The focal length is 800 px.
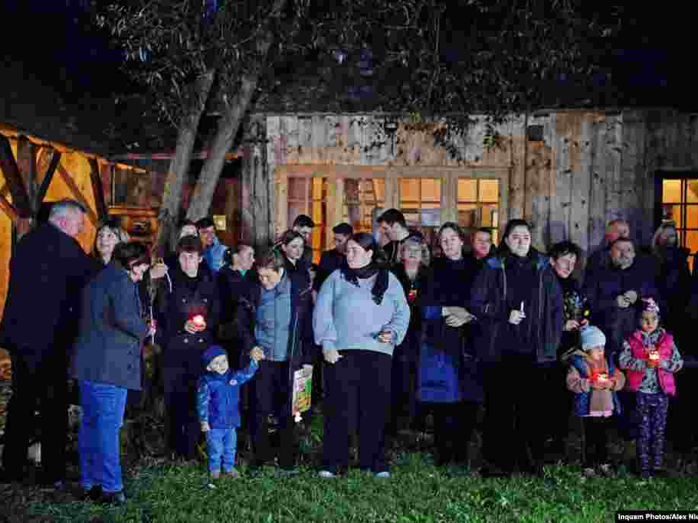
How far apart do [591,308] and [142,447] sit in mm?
4061

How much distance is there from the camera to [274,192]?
11.0 m

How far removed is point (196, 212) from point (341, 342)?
13.9 ft

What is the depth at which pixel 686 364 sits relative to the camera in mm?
7317

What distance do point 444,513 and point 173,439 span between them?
2.48m

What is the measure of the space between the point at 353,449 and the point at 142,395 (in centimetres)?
194

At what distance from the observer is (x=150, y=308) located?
21.6 ft

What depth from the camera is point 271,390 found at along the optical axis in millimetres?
6490

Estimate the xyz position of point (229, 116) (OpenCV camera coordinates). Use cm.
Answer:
(-146, -177, 983)

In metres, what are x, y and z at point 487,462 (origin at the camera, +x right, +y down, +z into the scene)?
(1.09, 1.57, 6.27)

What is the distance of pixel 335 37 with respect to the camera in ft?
30.8

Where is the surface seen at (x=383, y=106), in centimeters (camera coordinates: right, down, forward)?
(45, -202, 1041)

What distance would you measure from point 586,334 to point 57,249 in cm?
409

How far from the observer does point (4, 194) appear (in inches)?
505

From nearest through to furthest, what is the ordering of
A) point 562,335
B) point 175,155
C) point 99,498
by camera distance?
point 99,498 < point 562,335 < point 175,155

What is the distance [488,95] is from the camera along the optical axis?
963 centimetres

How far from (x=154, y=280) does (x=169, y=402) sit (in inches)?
44.3

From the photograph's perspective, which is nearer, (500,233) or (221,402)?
(221,402)

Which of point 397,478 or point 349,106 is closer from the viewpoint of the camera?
point 397,478

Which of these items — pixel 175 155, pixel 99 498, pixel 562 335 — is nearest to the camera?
pixel 99 498

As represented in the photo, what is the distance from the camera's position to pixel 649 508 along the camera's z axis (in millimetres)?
5538

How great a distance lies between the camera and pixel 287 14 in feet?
34.2
